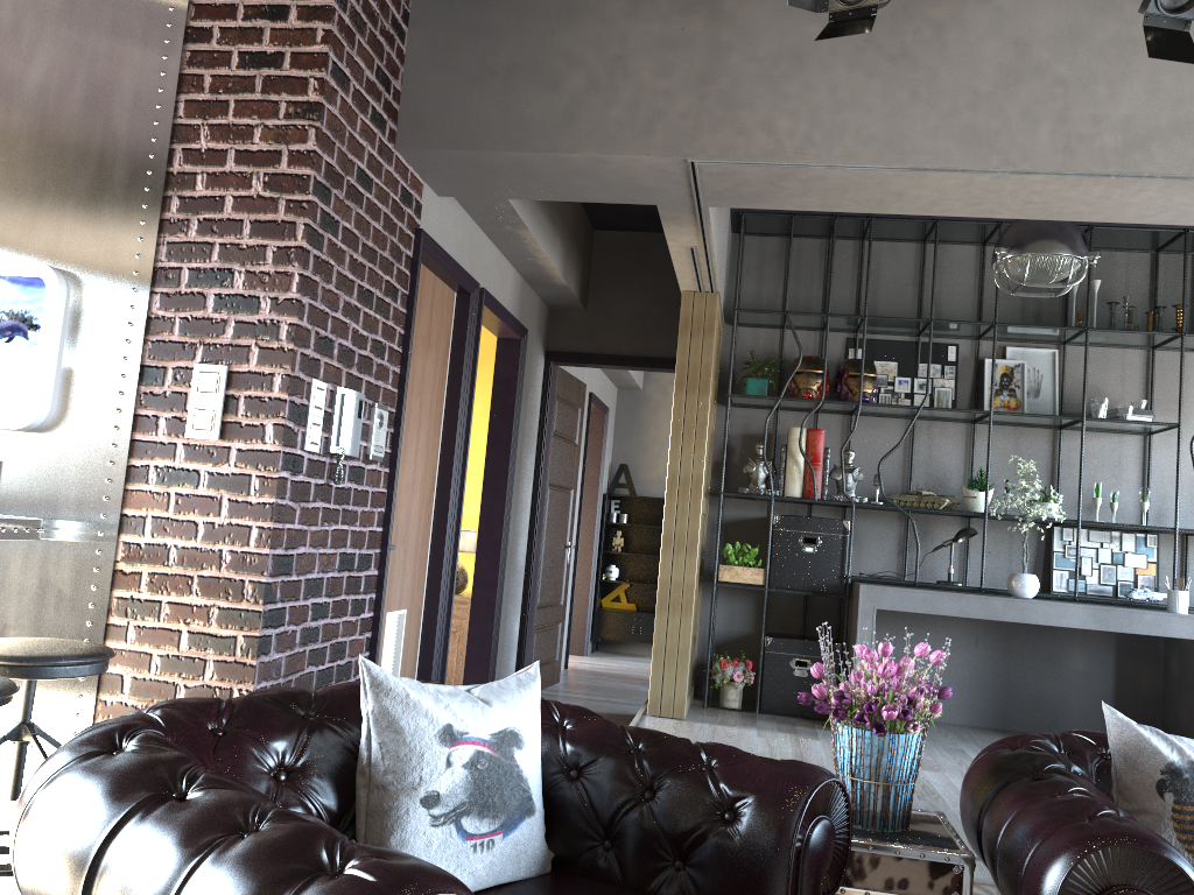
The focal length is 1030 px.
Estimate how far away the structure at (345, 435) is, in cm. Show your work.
Edges: (352, 389), (340, 484)
Actual size: about 37.1 cm
Size in pixels = sqrt((352 - 340)^2 + (484 - 389)^2) = 96 px
Depth = focal length * actual size / size in pixels = 1030 * 37.1 / 96 = 398.1 cm
